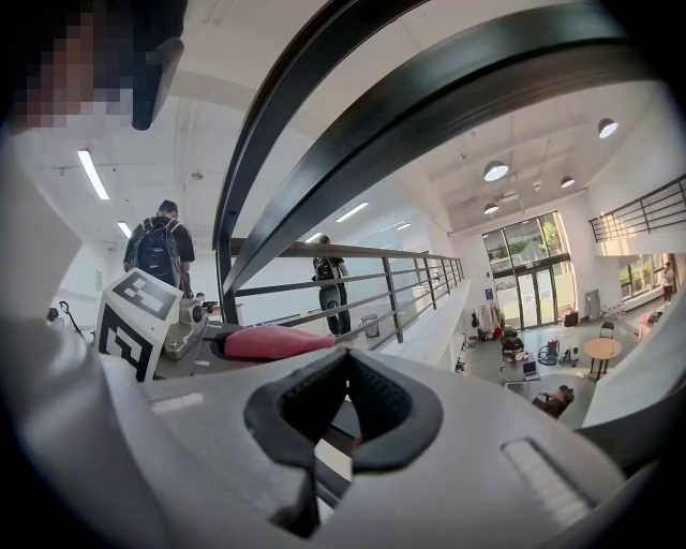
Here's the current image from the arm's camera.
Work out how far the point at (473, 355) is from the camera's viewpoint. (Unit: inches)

Roughly 170.0 inches.

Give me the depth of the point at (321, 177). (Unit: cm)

Estimated at 8.1 centimetres.

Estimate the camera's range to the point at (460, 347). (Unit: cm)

Roughly 292.7 centimetres from the viewpoint.

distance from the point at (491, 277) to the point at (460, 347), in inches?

Straight line: 153.6 inches.

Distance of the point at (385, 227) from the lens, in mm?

The camera is 5121 millimetres from the point at (385, 227).

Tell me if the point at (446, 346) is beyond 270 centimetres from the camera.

Nope

